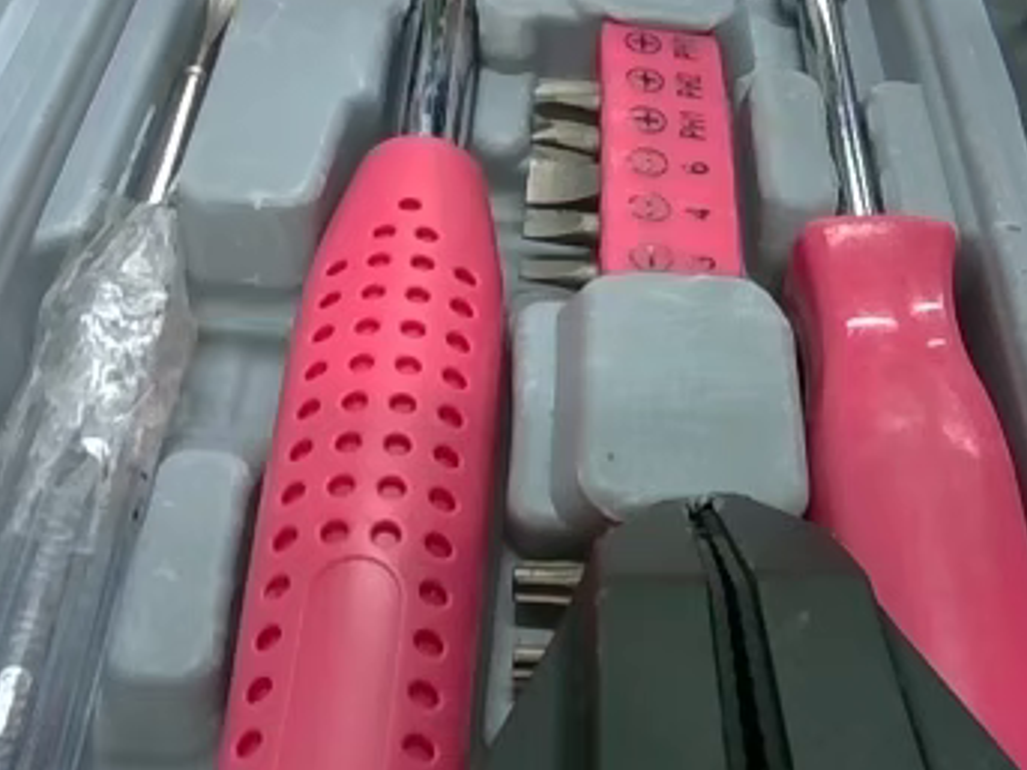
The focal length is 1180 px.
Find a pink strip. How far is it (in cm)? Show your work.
Pixel: (672, 139)
Edge pixels: (603, 148), (732, 148)
Apparent span = 732 - 603 = 129 px
Actual span: about 1.6 cm
Depth = focal length * actual span / apparent span = 1180 * 1.6 / 129 = 14.6 cm
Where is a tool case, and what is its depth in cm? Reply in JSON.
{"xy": [992, 169], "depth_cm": 14.3}
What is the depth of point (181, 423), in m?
0.119
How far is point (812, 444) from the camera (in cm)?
12.0
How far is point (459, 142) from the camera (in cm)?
14.6
